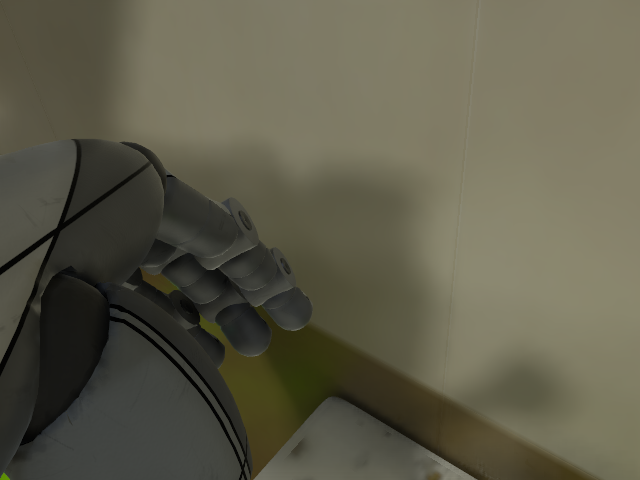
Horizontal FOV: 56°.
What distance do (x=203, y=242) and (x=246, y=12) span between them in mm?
110

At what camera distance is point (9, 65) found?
1.289ft

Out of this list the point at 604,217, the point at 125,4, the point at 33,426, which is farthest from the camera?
the point at 125,4

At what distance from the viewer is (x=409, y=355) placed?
288 mm

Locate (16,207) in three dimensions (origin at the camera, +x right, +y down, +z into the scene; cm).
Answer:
(-4.3, -0.5, 8.4)

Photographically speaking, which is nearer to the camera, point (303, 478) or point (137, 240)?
point (137, 240)

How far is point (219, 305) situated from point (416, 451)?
16.8 cm

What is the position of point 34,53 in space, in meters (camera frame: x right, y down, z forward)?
(-0.171, -0.112, 0.361)

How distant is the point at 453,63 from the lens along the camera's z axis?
18.7 cm

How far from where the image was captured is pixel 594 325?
0.683ft

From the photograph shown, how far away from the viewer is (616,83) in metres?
0.159

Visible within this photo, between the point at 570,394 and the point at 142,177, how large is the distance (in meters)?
0.190

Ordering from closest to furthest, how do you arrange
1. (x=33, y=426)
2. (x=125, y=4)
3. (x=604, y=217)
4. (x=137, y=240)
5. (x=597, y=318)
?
(x=33, y=426)
(x=137, y=240)
(x=604, y=217)
(x=597, y=318)
(x=125, y=4)

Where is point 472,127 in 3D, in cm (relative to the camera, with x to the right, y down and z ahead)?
(4.9, -3.7, 19.5)

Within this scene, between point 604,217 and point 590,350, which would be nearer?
point 604,217

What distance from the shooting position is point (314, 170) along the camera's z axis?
0.843 ft

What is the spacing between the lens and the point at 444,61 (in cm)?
18.8

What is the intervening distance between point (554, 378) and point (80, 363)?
0.662 feet

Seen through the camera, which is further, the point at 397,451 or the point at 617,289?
the point at 397,451

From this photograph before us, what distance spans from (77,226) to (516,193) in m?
0.148

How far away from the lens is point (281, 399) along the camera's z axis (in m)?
0.414

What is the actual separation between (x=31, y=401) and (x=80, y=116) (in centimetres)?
33.0

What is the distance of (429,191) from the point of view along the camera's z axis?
0.729 feet
